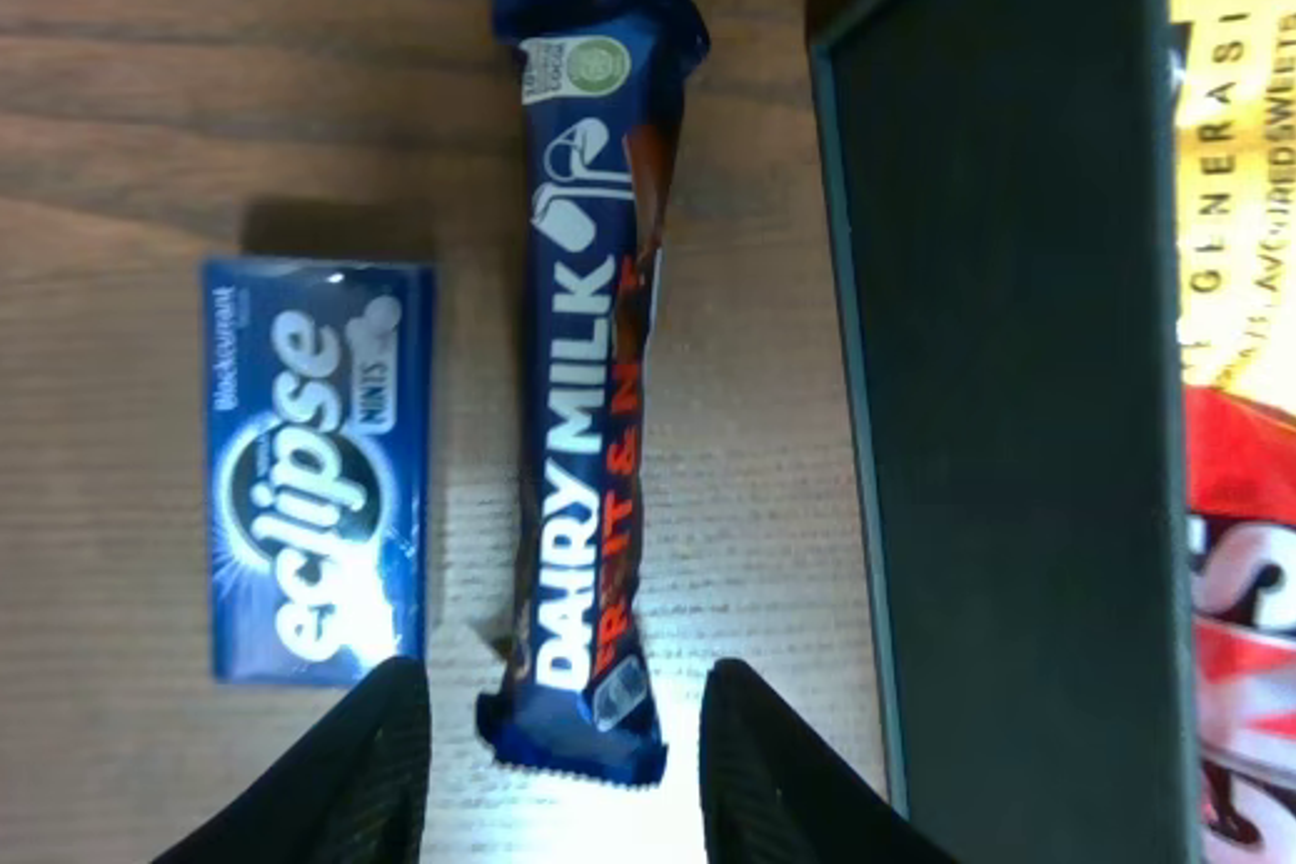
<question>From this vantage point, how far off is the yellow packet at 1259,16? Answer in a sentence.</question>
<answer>The yellow packet at 1259,16 appears at a camera distance of 9.9 cm.</answer>
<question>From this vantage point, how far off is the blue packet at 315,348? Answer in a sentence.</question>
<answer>The blue packet at 315,348 appears at a camera distance of 13.5 cm.</answer>
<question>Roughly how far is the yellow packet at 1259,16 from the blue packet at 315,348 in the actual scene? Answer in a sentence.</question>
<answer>As the crow flies, the yellow packet at 1259,16 to the blue packet at 315,348 is 13.7 cm.</answer>
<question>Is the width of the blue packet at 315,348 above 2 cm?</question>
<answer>Yes</answer>
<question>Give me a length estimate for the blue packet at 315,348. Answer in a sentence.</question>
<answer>Based on the photo, the length of the blue packet at 315,348 is estimated at 7.5 cm.</answer>
